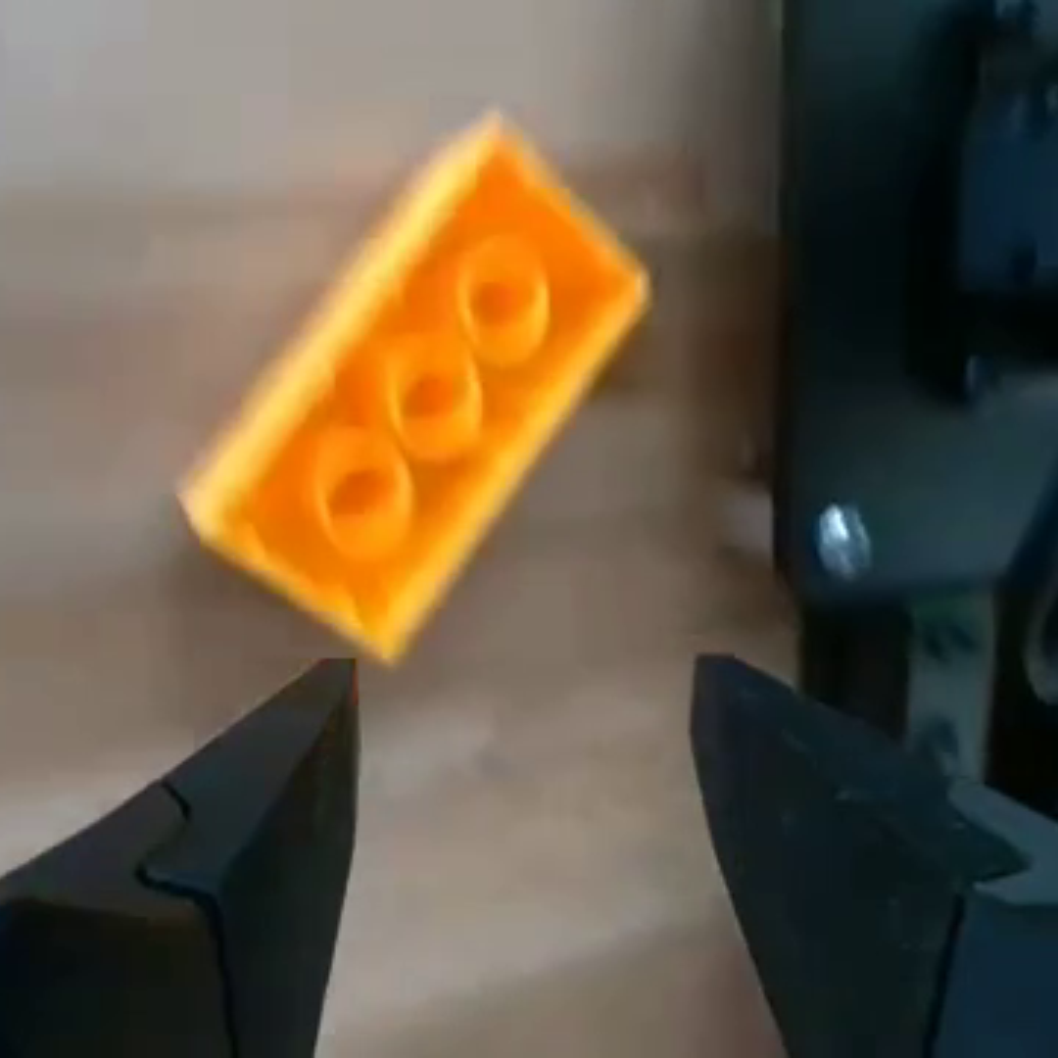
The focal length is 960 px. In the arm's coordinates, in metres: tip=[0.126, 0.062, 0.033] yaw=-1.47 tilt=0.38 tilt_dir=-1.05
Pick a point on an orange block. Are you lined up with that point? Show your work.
Orange block: pixel (415, 383)
Going straight down, the gripper lands at: (405, 584)
Offset right in the picture ≈ -0.005 m
Offset up in the picture ≈ 0.034 m
Picture right, in the arm's axes = (cos(yaw), sin(yaw)) = (cos(-1.47), sin(-1.47)) = (0.101, -0.995)
Picture up, in the arm's axes = (-sin(yaw), cos(yaw)) = (0.995, 0.101)
Move = offset right · picture right + offset up · picture up = -0.005 · (0.101, -0.995) + 0.034 · (0.995, 0.101) = (0.033, 0.008) m
Target = tip + move = (0.126, 0.062) + (0.033, 0.008) = (0.159, 0.070) m
Length of the move = √(0.033² + 0.008²) = 0.034 m
Lined up (within 0.02 m)? 0.034 ≥ 0.02, so no
